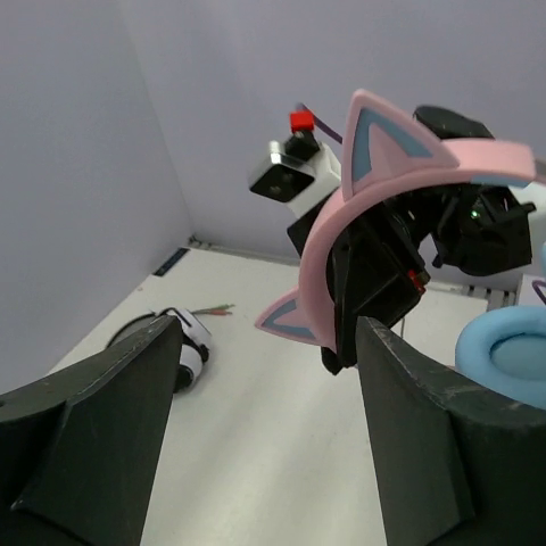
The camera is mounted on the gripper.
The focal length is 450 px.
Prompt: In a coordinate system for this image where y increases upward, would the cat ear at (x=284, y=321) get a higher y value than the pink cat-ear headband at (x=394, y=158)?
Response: No

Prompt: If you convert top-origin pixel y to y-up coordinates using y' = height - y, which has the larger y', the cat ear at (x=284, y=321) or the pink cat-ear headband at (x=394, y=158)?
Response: The pink cat-ear headband

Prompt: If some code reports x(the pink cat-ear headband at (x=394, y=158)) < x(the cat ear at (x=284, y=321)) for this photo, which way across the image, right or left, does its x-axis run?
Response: Left

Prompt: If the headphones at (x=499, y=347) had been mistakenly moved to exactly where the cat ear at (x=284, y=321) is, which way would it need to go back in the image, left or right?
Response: Right

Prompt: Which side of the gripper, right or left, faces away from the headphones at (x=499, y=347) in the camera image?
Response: Left

